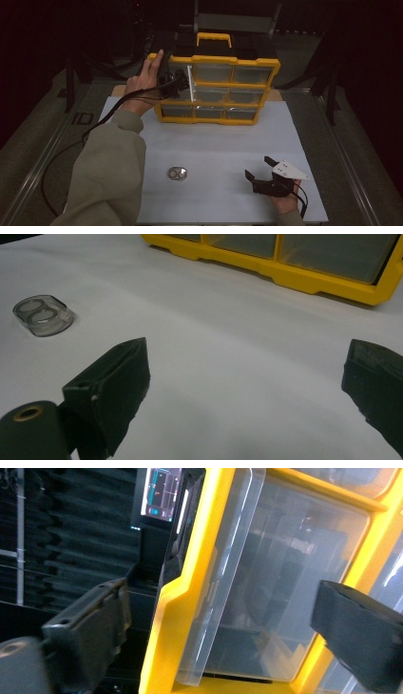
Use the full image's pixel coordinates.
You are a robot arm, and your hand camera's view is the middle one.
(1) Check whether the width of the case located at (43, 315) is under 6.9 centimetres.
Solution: Yes.
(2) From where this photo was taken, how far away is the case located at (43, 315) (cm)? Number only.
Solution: 23.3
